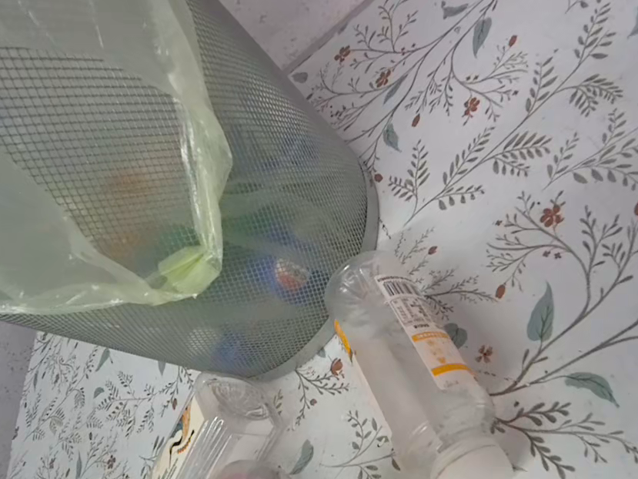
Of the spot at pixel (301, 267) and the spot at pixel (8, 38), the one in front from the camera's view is the spot at pixel (8, 38).
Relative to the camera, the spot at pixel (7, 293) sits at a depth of 23.7cm.
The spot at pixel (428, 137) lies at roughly 40.5cm from the camera.
